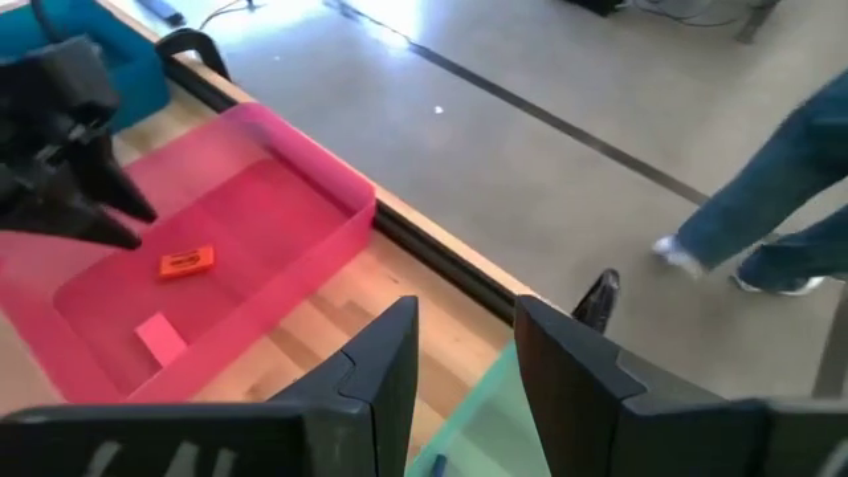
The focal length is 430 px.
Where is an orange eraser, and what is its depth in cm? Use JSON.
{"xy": [183, 264], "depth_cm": 38.9}
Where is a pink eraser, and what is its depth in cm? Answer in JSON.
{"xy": [157, 333], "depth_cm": 35.1}
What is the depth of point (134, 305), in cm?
37.3
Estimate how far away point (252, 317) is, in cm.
32.8
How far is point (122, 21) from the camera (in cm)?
49.8
